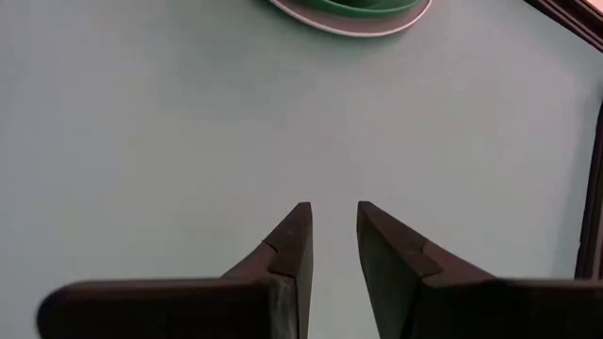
distance camera pixel 323,223
Measure in inches. Answer in a sentence.
The camera is 10.8 inches from pixel 323,223.
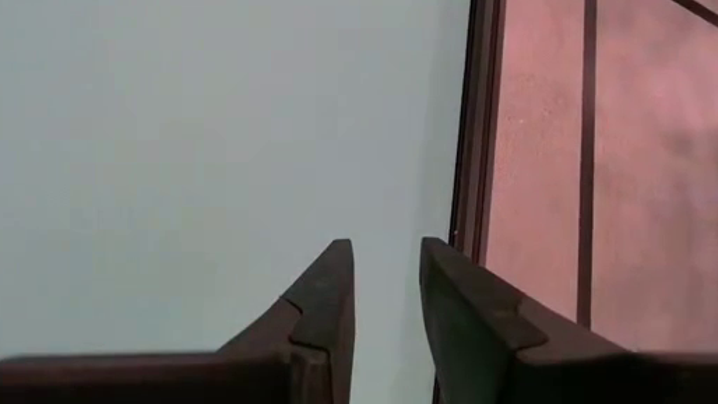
distance camera pixel 397,348
Measure in inches. Answer in a sentence.
The camera is 11.3 inches from pixel 397,348.
